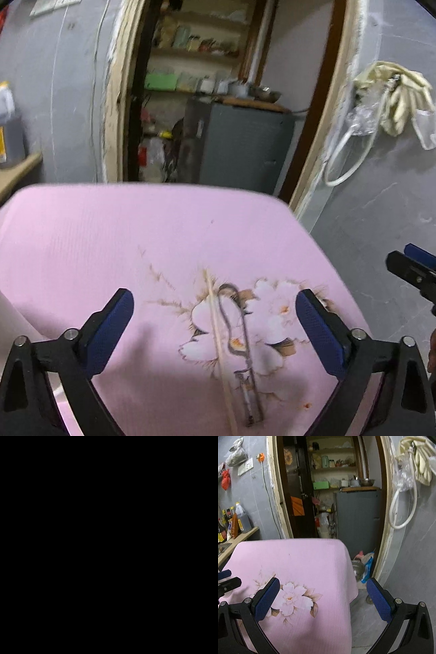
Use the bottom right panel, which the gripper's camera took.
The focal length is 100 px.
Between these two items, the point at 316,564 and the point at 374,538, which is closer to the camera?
the point at 316,564

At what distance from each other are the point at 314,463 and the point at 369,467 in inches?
35.06

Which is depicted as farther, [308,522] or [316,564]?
[308,522]

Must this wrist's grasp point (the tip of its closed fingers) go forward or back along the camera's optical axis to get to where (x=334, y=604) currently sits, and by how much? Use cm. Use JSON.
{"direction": "forward", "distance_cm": 5.0}

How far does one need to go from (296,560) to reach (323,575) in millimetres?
107

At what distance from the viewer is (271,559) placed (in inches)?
12.35

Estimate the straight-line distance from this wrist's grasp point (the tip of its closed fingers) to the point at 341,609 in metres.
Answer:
0.097

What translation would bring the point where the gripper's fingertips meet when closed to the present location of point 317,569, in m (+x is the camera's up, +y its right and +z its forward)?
(-0.024, -0.020, 0.135)

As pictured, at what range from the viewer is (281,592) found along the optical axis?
0.210 m

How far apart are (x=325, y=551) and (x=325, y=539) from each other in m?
0.064

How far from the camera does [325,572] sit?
0.252 metres

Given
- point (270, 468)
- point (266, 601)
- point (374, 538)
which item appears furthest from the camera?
point (374, 538)

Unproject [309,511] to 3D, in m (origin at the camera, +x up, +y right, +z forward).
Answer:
(0.466, -0.243, 1.373)

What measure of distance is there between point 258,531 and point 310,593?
0.727 metres

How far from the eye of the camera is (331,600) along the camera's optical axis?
18.6 centimetres

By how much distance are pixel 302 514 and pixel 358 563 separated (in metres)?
0.999

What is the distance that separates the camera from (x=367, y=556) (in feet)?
3.441

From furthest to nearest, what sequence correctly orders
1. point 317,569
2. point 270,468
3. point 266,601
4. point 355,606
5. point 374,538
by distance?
1. point 374,538
2. point 355,606
3. point 270,468
4. point 317,569
5. point 266,601

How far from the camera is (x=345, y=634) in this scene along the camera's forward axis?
128 millimetres

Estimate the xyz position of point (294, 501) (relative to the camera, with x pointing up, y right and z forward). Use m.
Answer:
(0.607, -0.440, 1.290)

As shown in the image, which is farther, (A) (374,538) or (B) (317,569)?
(A) (374,538)

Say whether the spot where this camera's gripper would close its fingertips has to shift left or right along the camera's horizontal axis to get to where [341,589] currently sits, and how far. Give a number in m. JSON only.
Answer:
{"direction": "right", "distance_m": 0.036}

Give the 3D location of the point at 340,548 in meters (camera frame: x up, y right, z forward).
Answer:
(-0.011, 0.044, 0.330)

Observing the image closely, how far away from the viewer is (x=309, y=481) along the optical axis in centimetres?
123.9

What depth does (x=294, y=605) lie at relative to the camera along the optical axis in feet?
0.594

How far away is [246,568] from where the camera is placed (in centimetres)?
28.0

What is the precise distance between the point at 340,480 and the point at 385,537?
1342 millimetres
